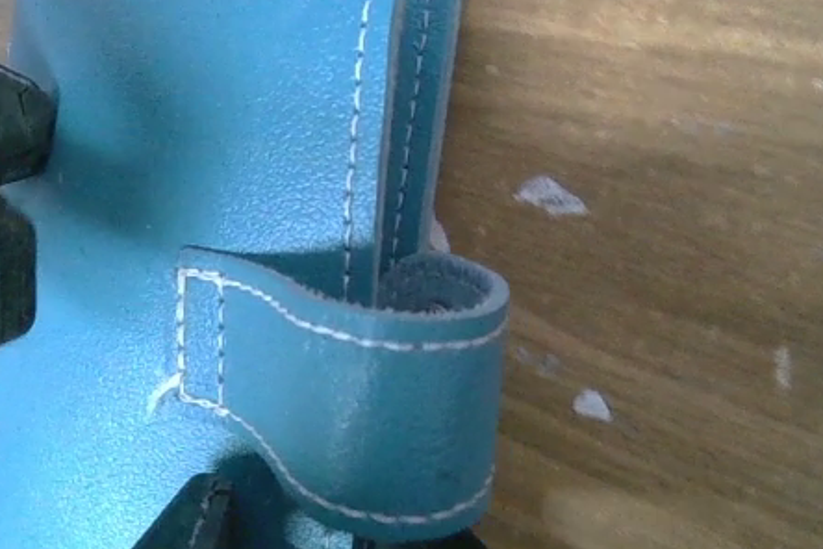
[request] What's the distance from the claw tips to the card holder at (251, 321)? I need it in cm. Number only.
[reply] 3.1
